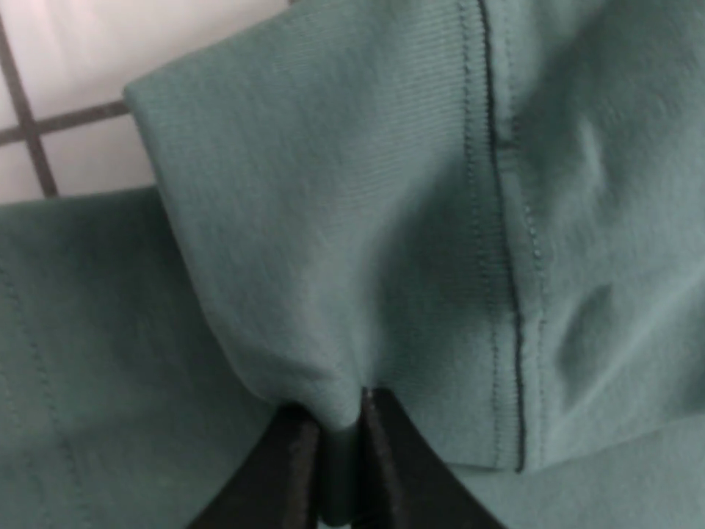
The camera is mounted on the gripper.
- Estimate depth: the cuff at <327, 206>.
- It's about 10.4 centimeters away.
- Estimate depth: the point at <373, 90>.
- It's about 10.3 centimeters away.
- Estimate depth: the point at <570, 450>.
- It's about 12.6 centimeters away.
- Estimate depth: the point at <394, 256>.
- It's about 11.4 centimeters away.
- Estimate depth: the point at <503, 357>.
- It's about 11.5 centimeters away.
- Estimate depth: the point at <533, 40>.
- It's about 11.0 centimeters away.
